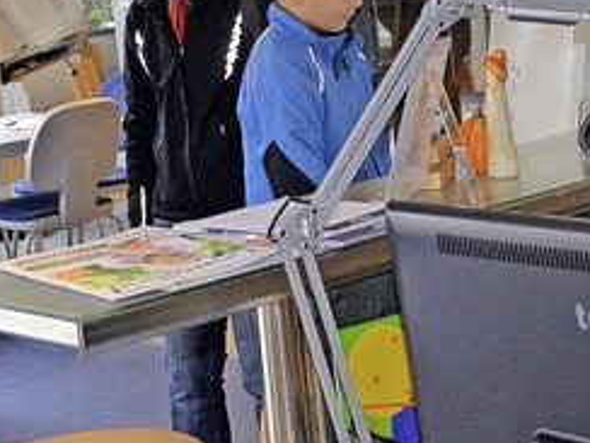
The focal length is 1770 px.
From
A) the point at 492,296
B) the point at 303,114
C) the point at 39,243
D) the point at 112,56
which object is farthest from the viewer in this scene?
the point at 112,56

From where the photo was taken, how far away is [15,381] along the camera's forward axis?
580 centimetres

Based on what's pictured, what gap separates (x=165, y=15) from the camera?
3.48 m

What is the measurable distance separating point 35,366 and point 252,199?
3167 millimetres

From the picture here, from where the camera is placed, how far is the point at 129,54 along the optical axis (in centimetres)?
361

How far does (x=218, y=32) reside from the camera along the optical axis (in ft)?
11.2

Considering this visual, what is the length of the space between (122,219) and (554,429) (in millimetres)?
6778

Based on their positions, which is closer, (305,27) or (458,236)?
(458,236)

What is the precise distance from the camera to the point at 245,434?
16.3 feet

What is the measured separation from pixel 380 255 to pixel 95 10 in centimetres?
1005

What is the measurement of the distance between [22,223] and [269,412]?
4.41 meters

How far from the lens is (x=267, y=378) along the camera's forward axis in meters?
2.12

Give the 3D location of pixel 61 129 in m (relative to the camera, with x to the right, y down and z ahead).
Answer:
(-0.84, -0.33, 6.35)

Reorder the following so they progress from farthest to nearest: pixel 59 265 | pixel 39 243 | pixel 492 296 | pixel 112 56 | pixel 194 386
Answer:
pixel 112 56
pixel 39 243
pixel 194 386
pixel 59 265
pixel 492 296

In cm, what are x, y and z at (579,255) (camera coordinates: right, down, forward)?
(21, 2, 136)

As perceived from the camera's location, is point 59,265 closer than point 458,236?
No

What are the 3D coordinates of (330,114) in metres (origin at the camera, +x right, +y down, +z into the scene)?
(0.06, -0.17, 2.82)

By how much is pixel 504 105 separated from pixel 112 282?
29.7 inches

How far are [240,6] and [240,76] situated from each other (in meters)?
0.14

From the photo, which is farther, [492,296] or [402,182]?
[402,182]

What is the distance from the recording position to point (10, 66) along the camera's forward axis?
6079 millimetres

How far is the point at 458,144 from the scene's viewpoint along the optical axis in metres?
2.38

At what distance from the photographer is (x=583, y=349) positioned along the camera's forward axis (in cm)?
138
